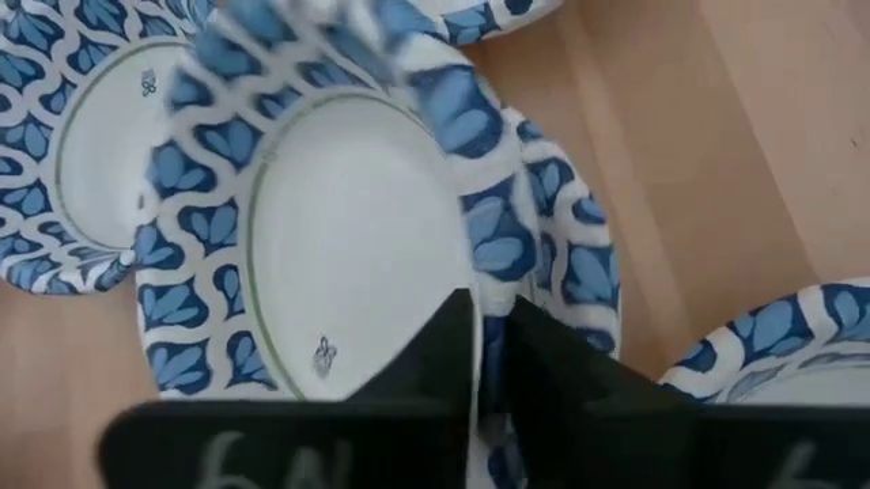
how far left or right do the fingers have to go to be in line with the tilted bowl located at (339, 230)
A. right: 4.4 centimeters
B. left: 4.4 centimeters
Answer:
B
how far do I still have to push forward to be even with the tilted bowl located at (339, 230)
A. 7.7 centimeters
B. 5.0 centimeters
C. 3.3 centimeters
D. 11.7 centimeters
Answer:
B
